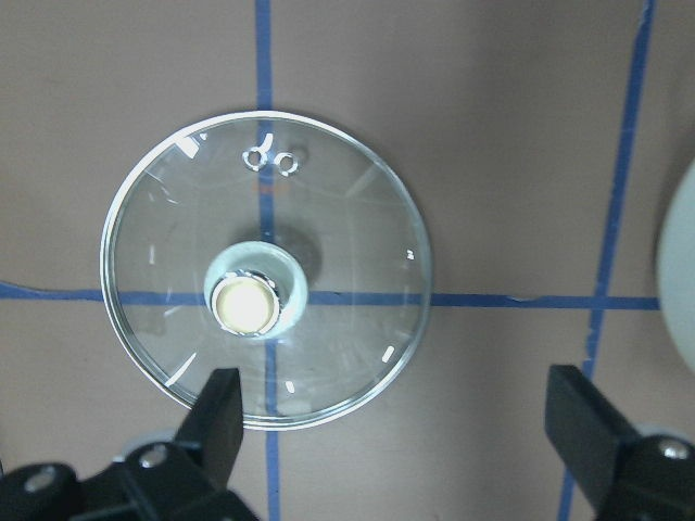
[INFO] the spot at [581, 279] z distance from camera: 14.2in
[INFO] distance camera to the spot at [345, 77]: 13.0in
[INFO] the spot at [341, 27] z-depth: 12.7in
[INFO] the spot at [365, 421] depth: 15.6in
